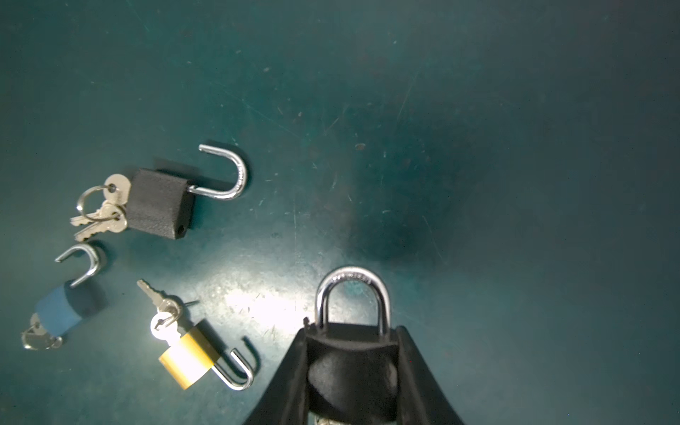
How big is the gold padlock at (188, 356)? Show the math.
Real size ~ 2.4 cm
Endpoints: (176, 342), (203, 374)
Apparent size = sqrt((203 - 176)**2 + (374 - 342)**2) = 42 px
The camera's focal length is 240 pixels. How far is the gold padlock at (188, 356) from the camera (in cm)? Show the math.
Distance = focal length * real size / apparent size = 240 * 2.4 / 42 = 13.7 cm
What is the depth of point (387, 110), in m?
0.127
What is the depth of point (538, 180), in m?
0.126
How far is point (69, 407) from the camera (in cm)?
16.1
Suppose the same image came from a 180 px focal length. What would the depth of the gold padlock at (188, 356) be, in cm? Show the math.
Distance = focal length * real size / apparent size = 180 * 2.4 / 42 = 10.3 cm
